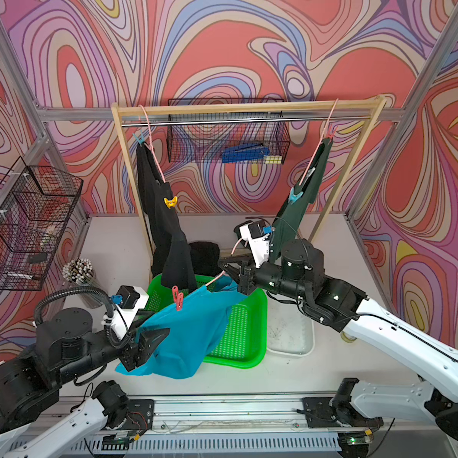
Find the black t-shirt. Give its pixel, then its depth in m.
(174, 261), 0.681 m
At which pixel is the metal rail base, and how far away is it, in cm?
(205, 427), 74.3 cm
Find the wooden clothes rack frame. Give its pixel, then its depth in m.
(118, 110), 0.606 m
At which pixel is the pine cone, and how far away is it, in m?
(68, 270), 0.823 m
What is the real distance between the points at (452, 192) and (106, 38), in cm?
103.3
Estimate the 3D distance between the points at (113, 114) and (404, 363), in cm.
71.8
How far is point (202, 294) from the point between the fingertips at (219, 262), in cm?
8.2
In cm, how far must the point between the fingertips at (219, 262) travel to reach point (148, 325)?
20.8
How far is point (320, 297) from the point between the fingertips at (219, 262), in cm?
23.3
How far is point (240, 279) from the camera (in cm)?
60.5
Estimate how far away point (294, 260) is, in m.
0.480
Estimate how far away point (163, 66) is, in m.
0.835
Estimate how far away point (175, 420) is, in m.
0.744
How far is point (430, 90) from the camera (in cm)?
83.9
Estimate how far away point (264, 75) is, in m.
0.853
